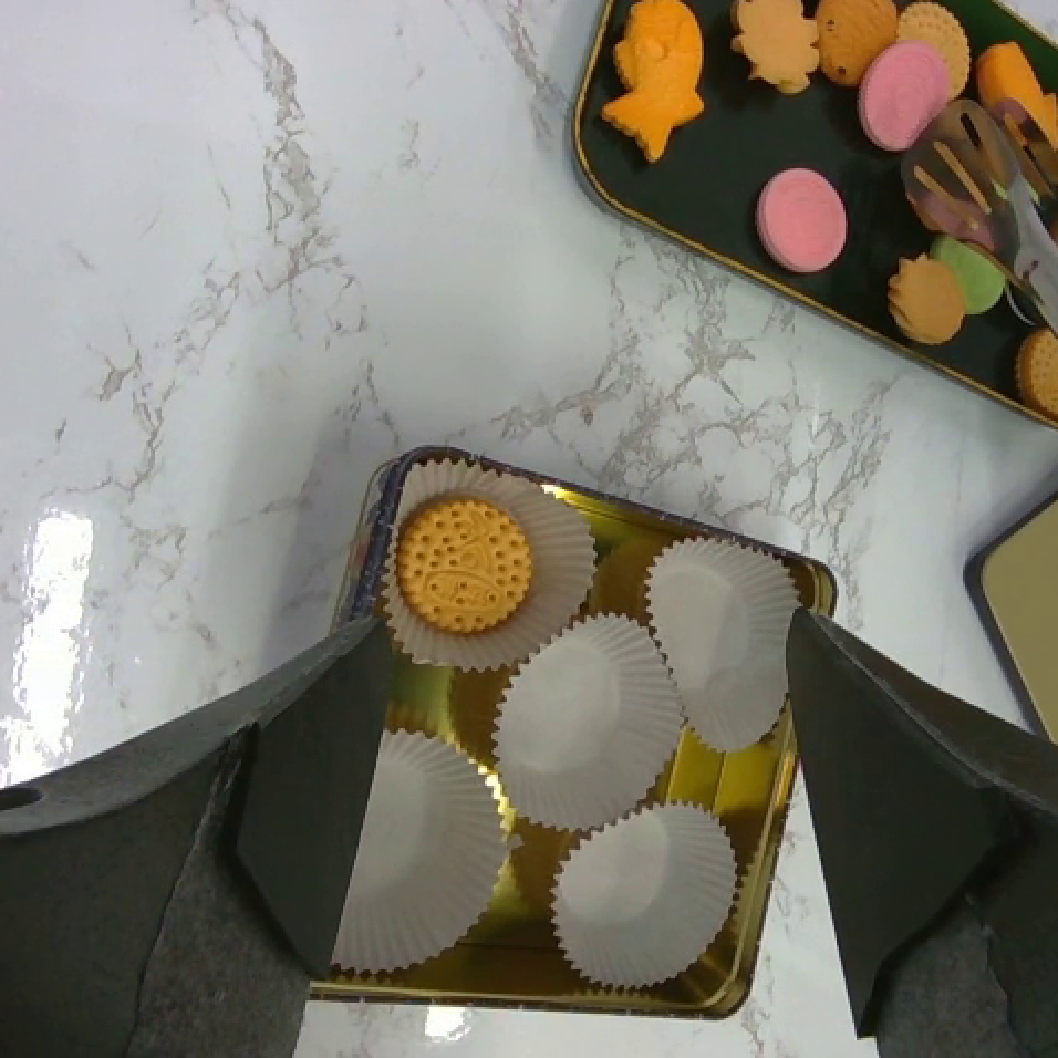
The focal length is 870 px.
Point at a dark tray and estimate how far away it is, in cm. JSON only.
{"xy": [696, 195], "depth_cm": 36.1}
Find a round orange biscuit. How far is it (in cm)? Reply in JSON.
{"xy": [463, 554], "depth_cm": 30.7}
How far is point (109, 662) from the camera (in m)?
0.277
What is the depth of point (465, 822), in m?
0.296
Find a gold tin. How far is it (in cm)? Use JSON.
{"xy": [507, 963], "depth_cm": 29.6}
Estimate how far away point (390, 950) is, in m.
0.280
